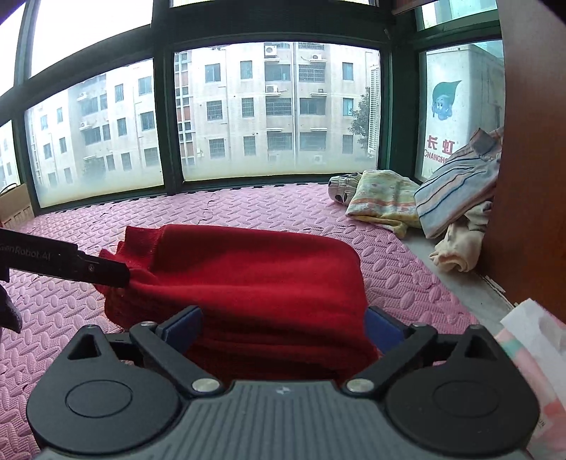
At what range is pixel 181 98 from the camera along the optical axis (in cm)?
58.0

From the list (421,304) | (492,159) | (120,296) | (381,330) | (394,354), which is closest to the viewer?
(394,354)

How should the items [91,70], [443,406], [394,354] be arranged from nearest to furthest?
[443,406]
[394,354]
[91,70]

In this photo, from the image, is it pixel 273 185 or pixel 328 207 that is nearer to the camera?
pixel 328 207

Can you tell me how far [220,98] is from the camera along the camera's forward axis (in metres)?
0.595

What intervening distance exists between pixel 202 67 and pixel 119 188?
0.428 meters

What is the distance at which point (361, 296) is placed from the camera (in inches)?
7.68

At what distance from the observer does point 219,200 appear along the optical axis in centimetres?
57.7

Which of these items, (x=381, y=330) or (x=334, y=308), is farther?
(x=334, y=308)

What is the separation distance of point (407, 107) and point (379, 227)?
0.421 metres

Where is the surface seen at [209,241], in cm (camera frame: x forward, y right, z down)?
(24.1, -6.8, -0.4)

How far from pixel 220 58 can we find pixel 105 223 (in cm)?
49.4

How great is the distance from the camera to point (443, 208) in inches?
13.71

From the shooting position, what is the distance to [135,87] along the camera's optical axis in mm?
545

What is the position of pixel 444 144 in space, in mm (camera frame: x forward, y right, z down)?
(748, 567, -354)

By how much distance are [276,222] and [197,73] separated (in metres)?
0.469

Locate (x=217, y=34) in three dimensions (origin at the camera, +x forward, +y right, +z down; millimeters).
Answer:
(476, -157, -516)

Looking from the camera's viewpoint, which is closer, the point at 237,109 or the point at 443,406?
the point at 443,406

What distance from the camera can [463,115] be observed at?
62.4cm

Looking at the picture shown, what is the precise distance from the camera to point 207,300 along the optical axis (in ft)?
0.534

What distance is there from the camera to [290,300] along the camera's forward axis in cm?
16.8

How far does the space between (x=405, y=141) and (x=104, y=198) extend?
2.931 feet

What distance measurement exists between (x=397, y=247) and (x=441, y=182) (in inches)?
5.72
